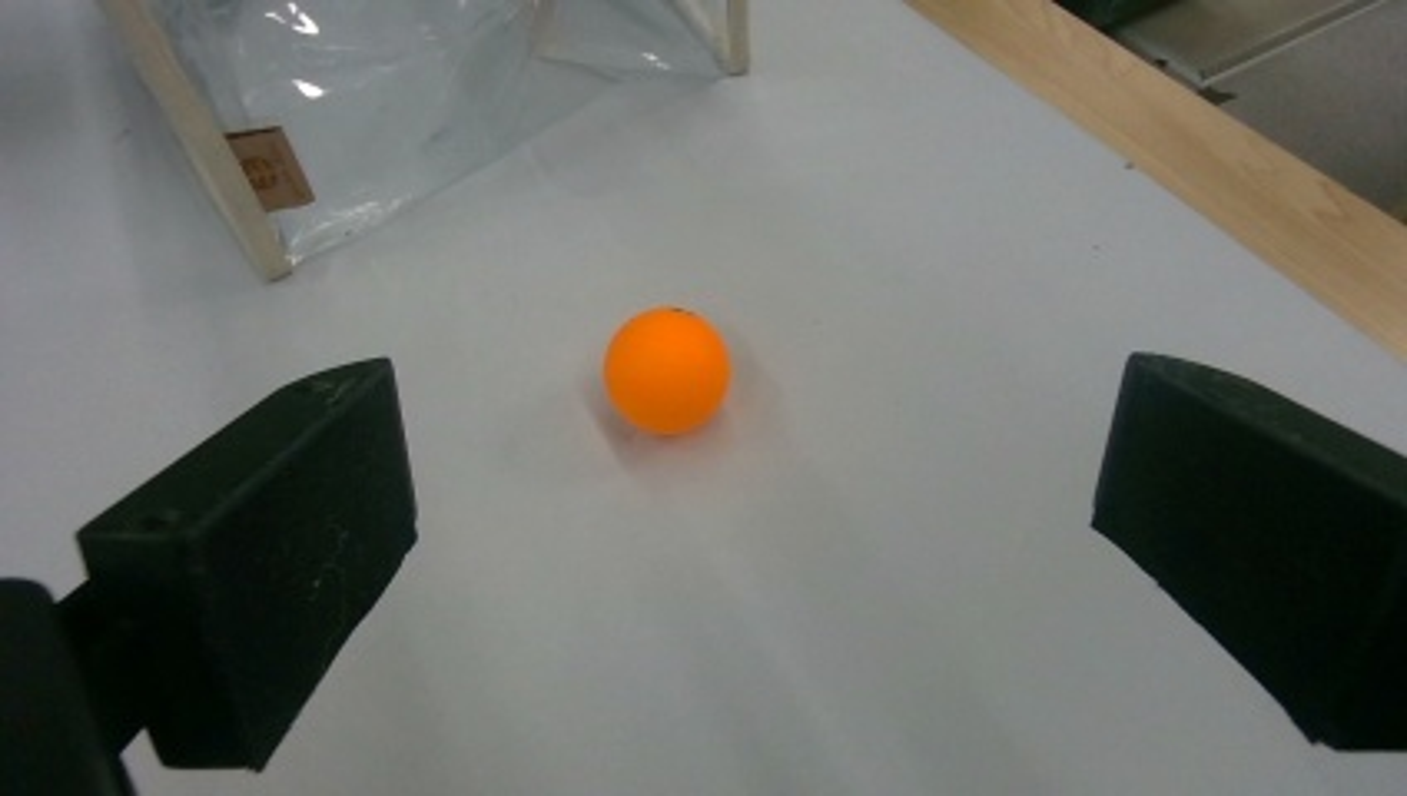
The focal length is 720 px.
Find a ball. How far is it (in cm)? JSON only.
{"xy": [665, 369], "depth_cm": 21.5}
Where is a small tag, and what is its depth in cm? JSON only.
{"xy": [270, 167], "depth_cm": 24.5}
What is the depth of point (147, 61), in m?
0.21
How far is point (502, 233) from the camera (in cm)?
28.9
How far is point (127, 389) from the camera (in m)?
0.25
